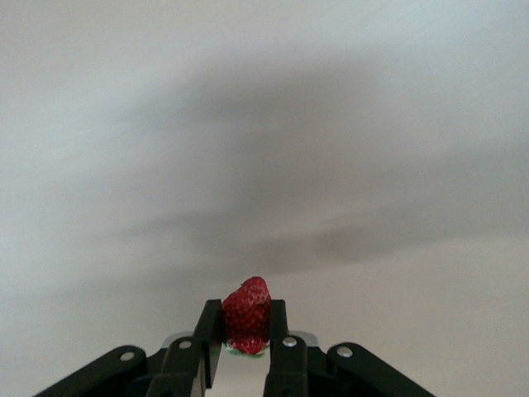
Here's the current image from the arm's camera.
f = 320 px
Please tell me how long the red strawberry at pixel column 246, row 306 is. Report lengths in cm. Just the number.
3.3
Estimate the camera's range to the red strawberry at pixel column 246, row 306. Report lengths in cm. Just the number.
14.7
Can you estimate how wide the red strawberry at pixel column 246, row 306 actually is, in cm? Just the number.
2.1
